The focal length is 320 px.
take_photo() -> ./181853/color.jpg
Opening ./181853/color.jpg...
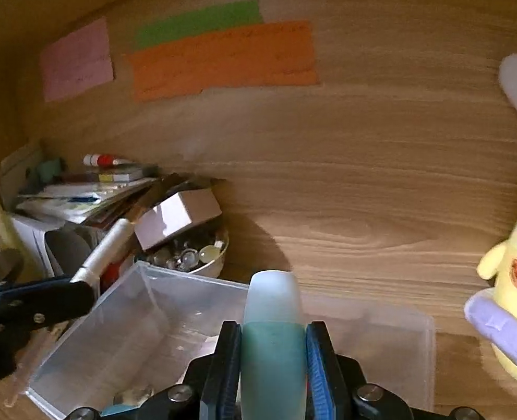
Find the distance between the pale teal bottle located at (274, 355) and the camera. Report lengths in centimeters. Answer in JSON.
{"answer_cm": 10.5}
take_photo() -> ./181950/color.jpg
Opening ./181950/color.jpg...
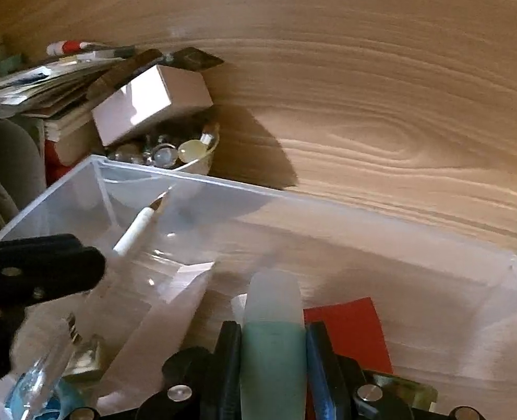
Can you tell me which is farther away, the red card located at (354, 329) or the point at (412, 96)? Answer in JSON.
{"answer": "point at (412, 96)"}
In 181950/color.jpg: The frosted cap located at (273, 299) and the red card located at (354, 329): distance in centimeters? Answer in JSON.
{"answer_cm": 4.9}
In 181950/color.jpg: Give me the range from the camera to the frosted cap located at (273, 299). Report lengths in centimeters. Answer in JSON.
{"answer_cm": 12.6}
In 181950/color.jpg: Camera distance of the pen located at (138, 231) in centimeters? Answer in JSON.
{"answer_cm": 15.9}
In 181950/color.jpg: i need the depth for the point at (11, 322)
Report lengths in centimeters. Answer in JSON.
{"answer_cm": 6.6}
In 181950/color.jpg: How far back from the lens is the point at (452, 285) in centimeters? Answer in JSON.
{"answer_cm": 14.4}
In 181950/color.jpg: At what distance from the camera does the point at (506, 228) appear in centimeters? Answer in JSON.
{"answer_cm": 23.6}
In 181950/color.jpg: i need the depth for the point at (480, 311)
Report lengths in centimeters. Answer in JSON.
{"answer_cm": 13.8}
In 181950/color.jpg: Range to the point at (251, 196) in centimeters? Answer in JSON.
{"answer_cm": 15.9}
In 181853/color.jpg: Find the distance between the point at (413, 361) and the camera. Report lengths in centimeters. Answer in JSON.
{"answer_cm": 21.1}
